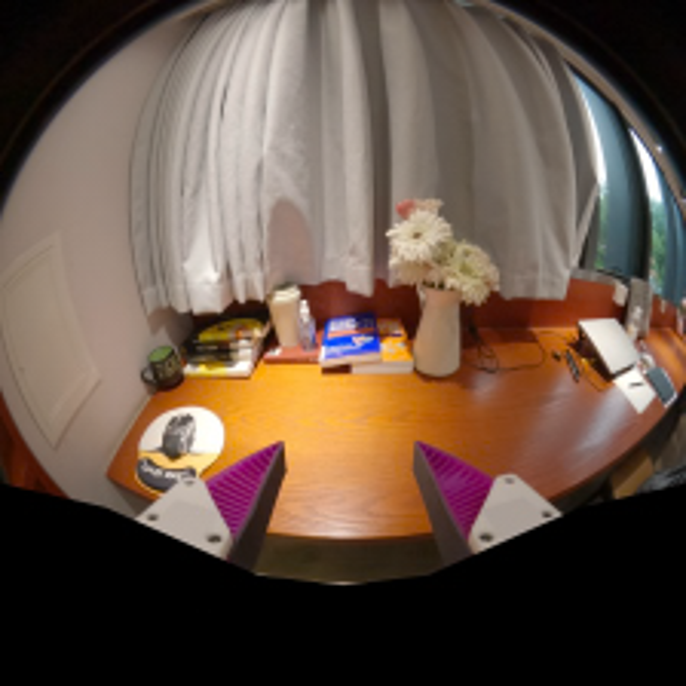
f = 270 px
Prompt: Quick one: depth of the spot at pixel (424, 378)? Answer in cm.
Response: approx. 62 centimetres

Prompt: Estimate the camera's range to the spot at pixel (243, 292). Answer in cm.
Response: approx. 59 centimetres

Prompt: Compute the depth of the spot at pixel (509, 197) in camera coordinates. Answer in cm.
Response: approx. 47 centimetres

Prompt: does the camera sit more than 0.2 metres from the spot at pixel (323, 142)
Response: yes

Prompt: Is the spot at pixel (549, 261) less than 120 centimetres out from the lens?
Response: yes

